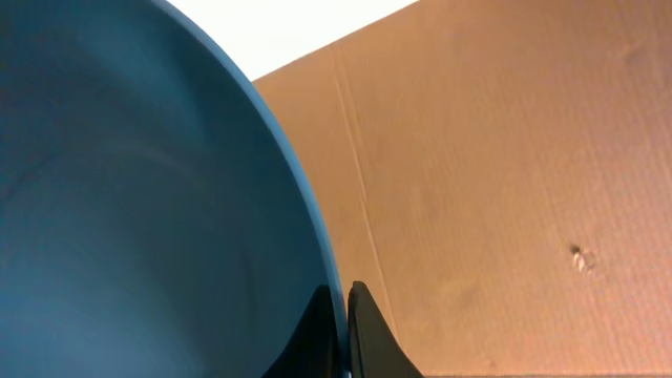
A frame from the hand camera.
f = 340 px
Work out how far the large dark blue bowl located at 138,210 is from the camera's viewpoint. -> 5.3 inches
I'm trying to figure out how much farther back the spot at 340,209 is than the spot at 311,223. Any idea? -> 11.8 inches
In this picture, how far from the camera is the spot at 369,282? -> 15.7 inches
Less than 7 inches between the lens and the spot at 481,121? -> No
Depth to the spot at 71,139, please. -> 5.4 inches
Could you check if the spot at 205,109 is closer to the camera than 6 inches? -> Yes
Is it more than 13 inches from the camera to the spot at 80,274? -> No
